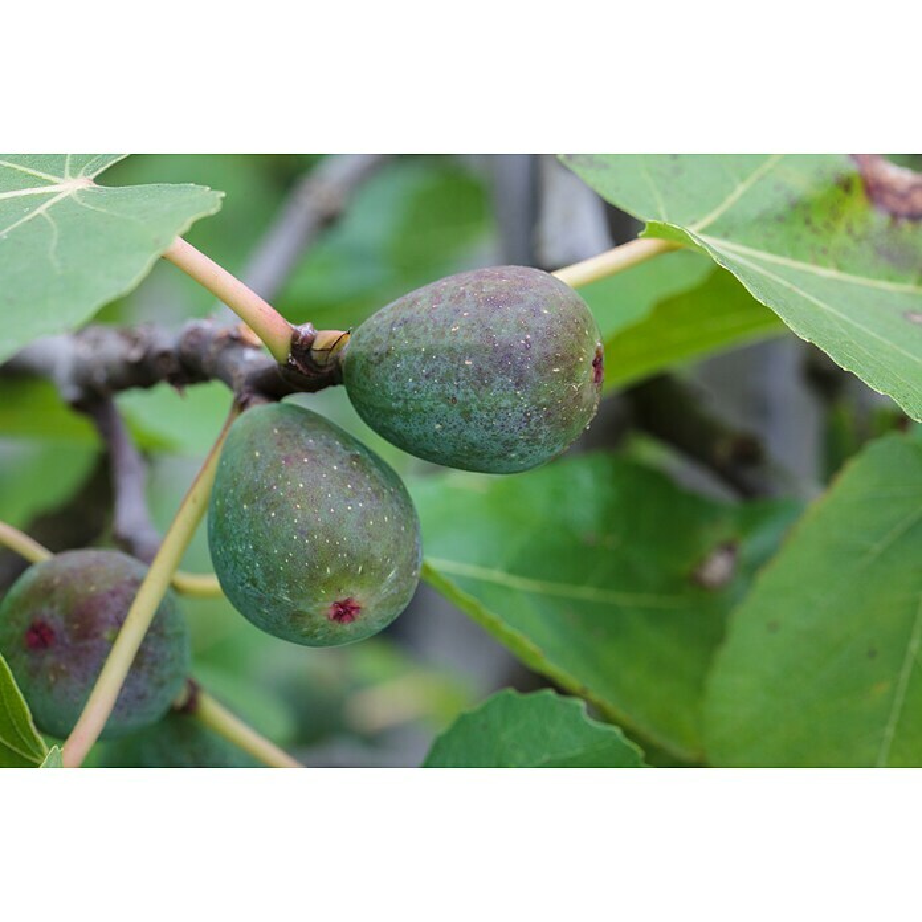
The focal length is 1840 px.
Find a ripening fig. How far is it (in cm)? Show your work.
Location: (478, 370)
Opposite edges: (343, 380), (600, 359)
Apparent span = sqrt((600 - 343)^2 + (380 - 359)^2) = 258 px
True span: about 4.4 cm
Depth = focal length * true span / apparent span = 1840 * 4.4 / 258 = 31.4 cm
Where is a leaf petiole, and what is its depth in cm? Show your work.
Location: (235, 297)
Opposite edges: (172, 243), (290, 346)
Apparent span = sqrt((290 - 172)^2 + (346 - 243)^2) = 157 px
True span: about 2.8 cm
Depth = focal length * true span / apparent span = 1840 * 2.8 / 157 = 32.8 cm
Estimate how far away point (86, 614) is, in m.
0.36
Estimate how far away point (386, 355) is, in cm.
31.5
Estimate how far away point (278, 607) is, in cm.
32.1
